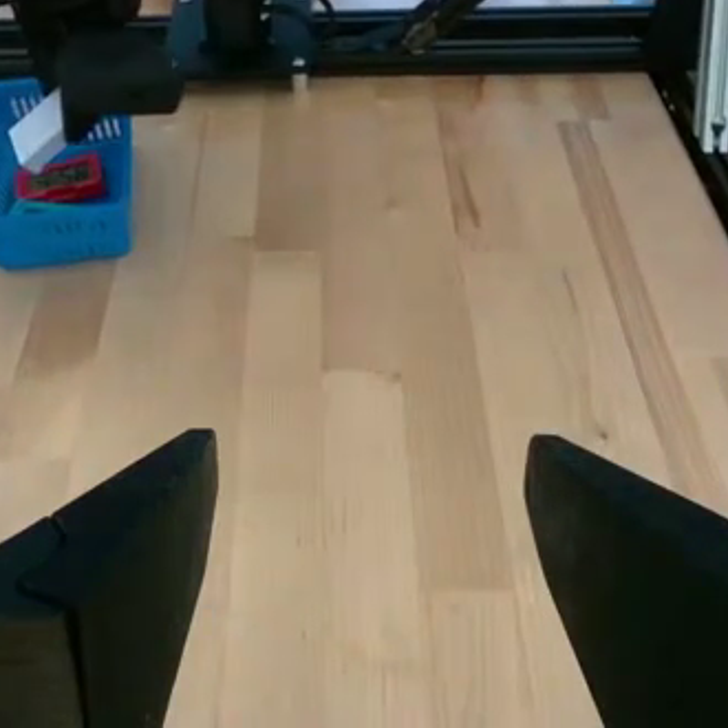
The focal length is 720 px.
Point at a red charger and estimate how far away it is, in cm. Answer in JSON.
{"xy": [67, 184], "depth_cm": 51.6}
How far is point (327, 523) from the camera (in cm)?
37.4
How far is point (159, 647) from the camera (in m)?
0.08
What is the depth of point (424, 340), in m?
0.44
